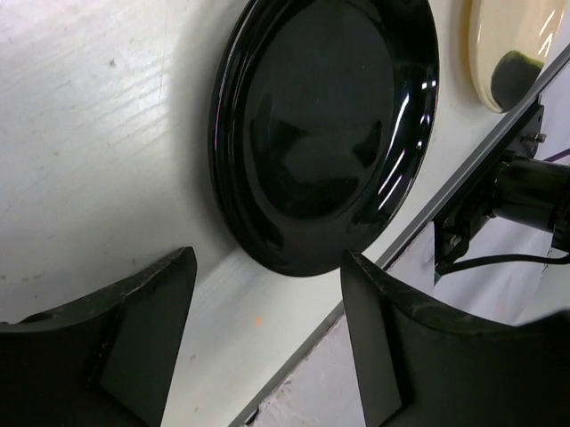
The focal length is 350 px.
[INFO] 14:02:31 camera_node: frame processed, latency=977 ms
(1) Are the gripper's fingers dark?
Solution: Yes, the gripper's fingers are dark.
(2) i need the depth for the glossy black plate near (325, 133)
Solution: about 0.174 meters
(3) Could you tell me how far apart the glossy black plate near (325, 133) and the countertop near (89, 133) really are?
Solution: about 0.106 meters
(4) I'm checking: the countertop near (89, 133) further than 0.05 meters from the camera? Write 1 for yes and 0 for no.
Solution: 1
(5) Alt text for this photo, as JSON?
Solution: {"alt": "A glossy black plate on a pale speckled surface, with dark gripper fingers in the foreground."}
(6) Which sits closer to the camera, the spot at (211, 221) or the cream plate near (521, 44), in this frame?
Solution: the spot at (211, 221)
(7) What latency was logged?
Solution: 977 ms
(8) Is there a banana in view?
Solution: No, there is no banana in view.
